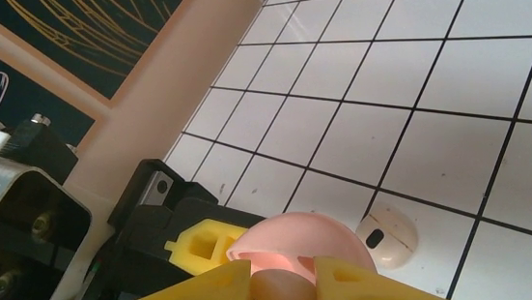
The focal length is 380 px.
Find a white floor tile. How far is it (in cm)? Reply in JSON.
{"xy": [363, 135], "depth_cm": 44.4}
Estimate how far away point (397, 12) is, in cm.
52.1
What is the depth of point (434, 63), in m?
0.438
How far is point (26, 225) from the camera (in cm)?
10.6
